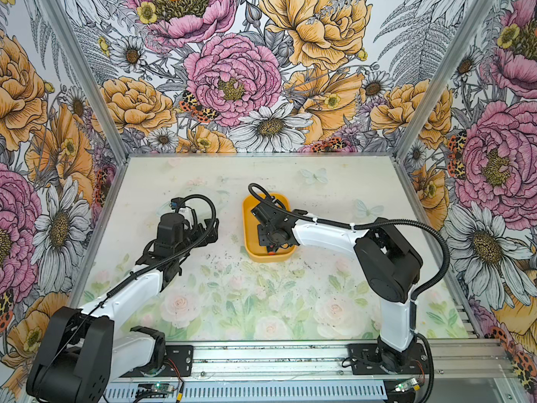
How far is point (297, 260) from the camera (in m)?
0.935
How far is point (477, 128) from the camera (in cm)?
86.0
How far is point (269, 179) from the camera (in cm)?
116.0
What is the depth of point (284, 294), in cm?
87.0
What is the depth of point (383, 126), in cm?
117.6
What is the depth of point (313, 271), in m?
0.914
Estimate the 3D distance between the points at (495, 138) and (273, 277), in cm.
73.9
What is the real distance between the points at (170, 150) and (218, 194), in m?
0.334
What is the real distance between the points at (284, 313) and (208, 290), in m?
0.233
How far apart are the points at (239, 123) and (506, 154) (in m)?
0.832
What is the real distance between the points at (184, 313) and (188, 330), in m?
0.046
